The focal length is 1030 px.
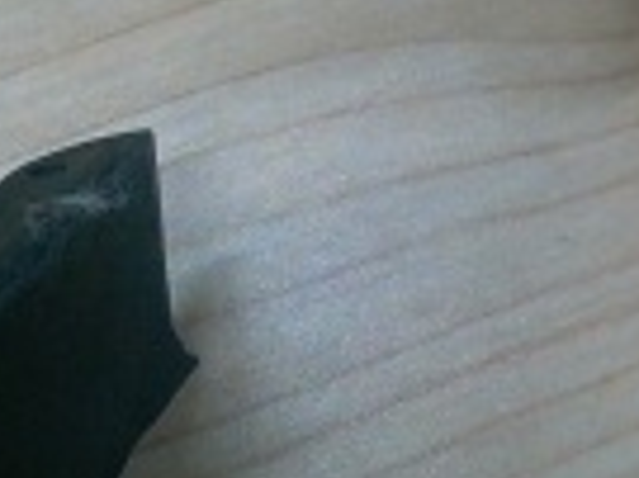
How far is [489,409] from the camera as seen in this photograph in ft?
0.34

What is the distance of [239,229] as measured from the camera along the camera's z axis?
117 millimetres

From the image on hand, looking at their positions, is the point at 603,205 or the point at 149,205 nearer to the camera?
the point at 149,205

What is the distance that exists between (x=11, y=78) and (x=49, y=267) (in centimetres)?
5.8

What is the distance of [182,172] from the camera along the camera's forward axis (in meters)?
0.12

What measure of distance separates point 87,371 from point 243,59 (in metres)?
0.05

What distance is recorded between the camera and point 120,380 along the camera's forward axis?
3.38 inches

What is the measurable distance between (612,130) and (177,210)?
5.0 centimetres

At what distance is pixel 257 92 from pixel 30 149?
0.087ft

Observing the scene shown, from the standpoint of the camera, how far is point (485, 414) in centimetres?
10.4

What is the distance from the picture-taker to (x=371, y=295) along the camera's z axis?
11.1 centimetres

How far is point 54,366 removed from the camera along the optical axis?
77 millimetres

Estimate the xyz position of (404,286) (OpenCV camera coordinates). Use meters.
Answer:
(0.009, 0.005, 0.111)

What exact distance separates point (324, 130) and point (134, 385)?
0.142ft

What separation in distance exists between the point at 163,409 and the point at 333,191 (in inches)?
1.21

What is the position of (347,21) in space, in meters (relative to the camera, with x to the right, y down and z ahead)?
(0.004, -0.027, 0.125)

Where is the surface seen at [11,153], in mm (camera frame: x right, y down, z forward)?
(-35, -10, 124)

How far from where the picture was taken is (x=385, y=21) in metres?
0.12

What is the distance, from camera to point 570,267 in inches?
4.30

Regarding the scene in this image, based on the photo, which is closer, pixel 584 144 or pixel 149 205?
pixel 149 205
